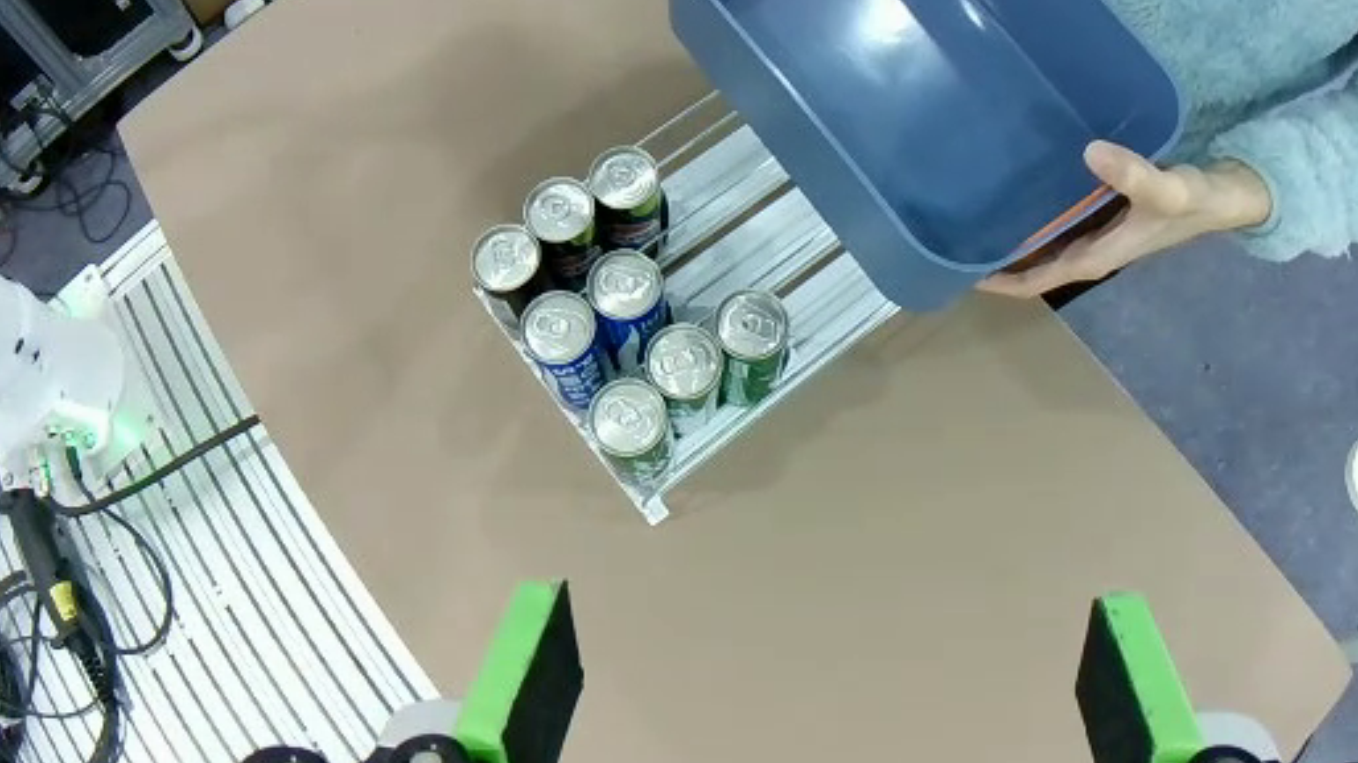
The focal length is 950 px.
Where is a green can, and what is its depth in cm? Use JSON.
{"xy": [624, 415], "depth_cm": 60.7}
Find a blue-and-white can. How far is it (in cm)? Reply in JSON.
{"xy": [624, 283], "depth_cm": 63.3}
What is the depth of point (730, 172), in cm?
81.8
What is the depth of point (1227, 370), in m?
1.80
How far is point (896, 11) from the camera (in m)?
0.60
